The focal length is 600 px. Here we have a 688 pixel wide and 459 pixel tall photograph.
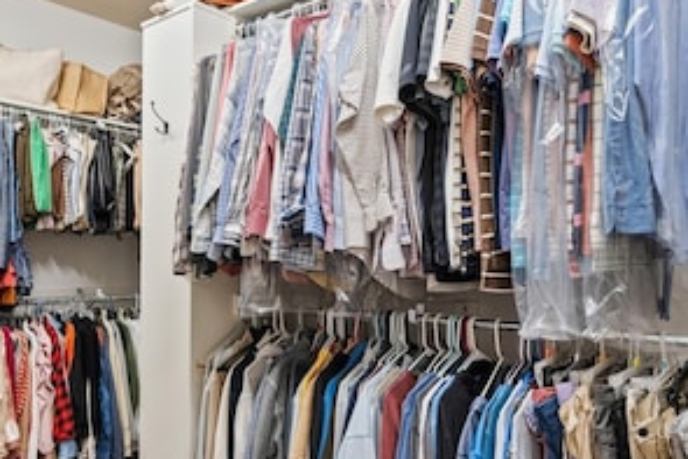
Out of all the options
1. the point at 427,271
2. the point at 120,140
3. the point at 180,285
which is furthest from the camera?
the point at 120,140

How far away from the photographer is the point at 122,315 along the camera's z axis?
384 centimetres

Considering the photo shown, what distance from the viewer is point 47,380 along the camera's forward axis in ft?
10.9

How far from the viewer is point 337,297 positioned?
6.65 ft

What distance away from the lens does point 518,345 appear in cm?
177

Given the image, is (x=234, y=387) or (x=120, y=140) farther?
(x=120, y=140)

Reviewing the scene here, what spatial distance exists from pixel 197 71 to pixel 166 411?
1.27 meters

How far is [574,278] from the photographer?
1288 millimetres

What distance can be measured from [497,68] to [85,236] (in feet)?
11.6

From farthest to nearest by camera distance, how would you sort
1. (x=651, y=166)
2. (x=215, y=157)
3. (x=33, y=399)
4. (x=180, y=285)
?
(x=33, y=399)
(x=180, y=285)
(x=215, y=157)
(x=651, y=166)

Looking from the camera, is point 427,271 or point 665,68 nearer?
point 665,68

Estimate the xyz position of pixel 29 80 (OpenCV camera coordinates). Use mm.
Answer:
(-1854, -872, 3734)

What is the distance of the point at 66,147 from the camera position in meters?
3.63

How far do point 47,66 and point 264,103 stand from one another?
257 centimetres

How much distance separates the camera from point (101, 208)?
3.72 meters

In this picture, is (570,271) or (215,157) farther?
(215,157)

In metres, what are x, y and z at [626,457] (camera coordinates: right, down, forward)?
(0.62, 0.51, 1.28)

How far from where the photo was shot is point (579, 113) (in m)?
1.28

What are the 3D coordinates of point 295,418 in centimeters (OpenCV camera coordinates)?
(-14, 56, 175)

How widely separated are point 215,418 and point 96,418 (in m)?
1.78

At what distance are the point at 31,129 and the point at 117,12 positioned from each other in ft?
4.21

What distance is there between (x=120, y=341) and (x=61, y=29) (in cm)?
216

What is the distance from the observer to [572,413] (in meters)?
1.29
